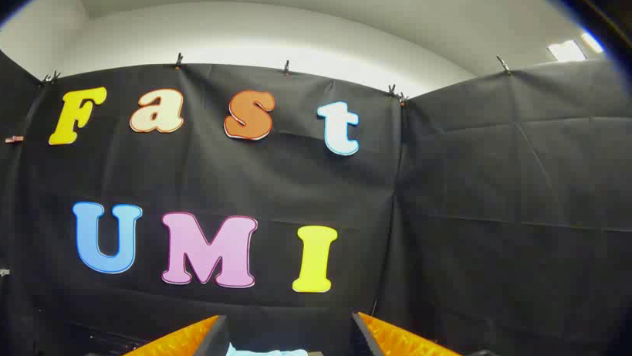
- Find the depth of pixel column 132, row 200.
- approx. 0.760 meters
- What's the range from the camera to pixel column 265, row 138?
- approx. 1.009 meters
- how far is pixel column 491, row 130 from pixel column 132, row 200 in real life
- approx. 1.380 meters
